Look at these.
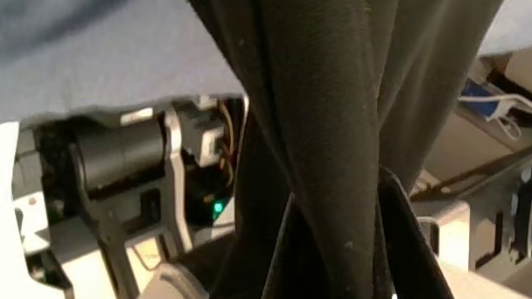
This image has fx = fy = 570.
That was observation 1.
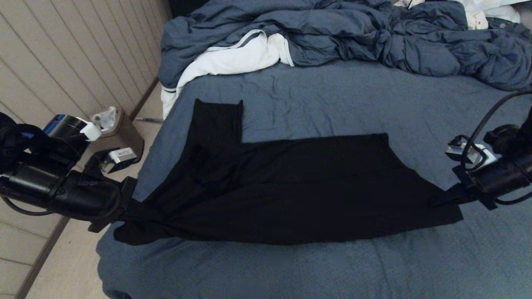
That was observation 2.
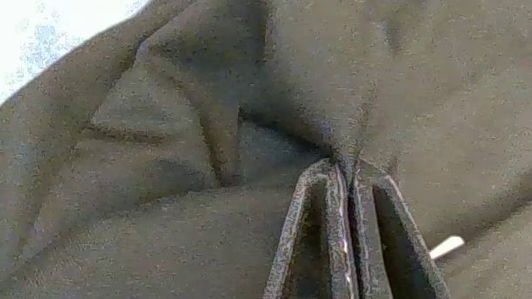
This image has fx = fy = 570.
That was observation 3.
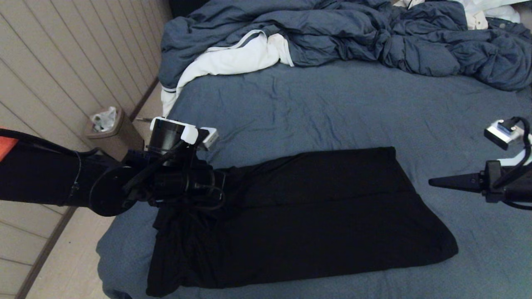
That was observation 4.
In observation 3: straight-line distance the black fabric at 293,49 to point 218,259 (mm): 64
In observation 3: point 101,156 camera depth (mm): 167
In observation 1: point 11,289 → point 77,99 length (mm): 579
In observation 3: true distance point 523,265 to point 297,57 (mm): 122
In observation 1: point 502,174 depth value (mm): 605
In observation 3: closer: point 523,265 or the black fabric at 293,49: black fabric at 293,49
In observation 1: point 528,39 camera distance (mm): 534
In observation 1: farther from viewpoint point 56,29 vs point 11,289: point 11,289
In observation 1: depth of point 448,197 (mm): 563
